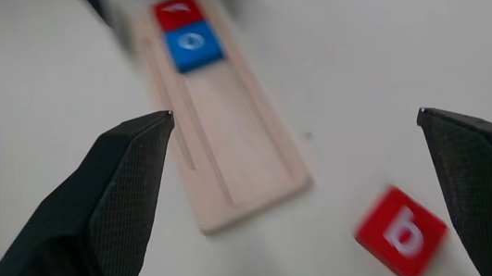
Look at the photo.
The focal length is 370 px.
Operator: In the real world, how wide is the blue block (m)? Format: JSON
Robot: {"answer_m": 0.032}
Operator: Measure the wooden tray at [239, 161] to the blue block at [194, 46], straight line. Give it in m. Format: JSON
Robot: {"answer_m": 0.086}
